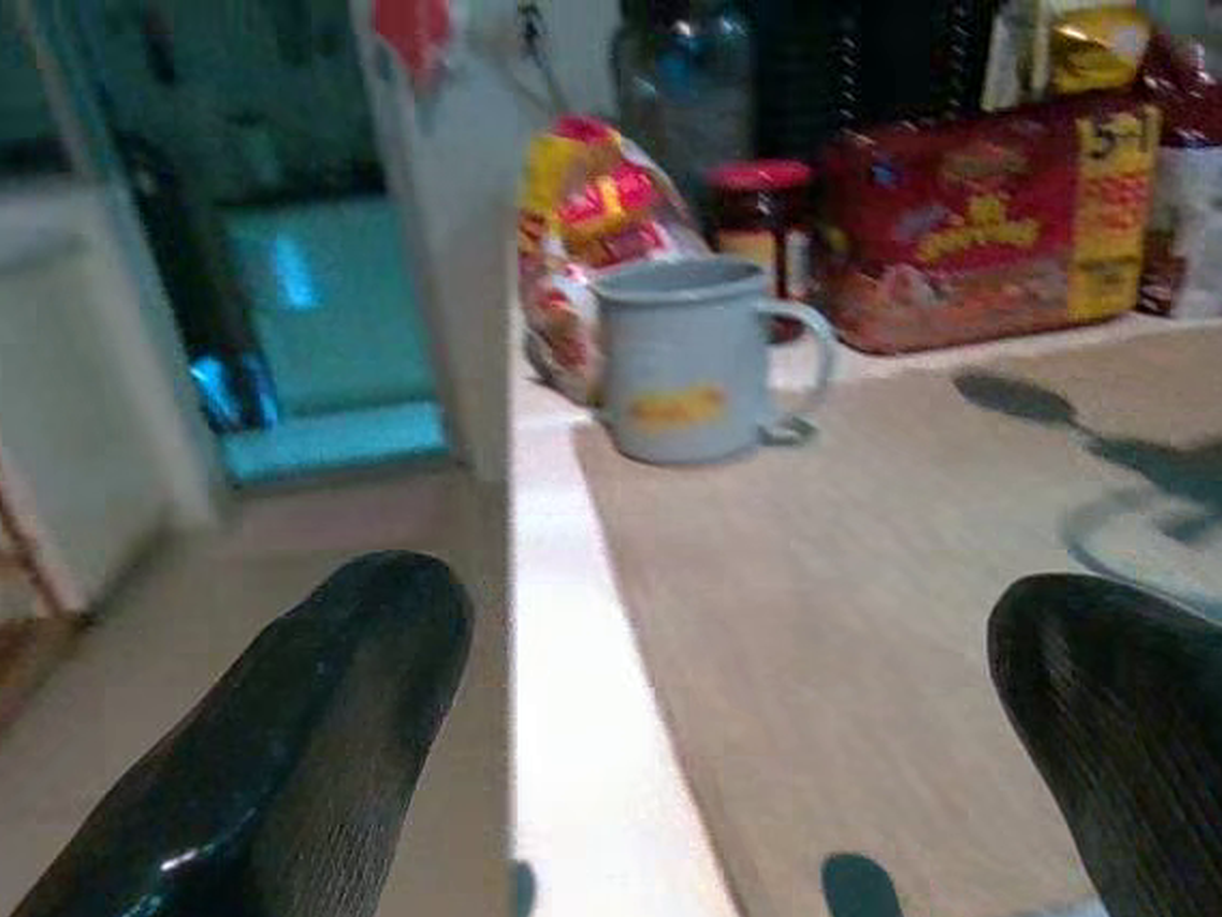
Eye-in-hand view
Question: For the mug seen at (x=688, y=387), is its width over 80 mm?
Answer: Yes

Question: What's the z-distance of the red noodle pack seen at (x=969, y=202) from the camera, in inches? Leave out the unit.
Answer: 18.6

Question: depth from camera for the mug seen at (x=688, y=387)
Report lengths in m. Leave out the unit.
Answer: 0.377

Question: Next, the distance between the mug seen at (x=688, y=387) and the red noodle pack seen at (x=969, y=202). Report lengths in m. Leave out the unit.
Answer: 0.215

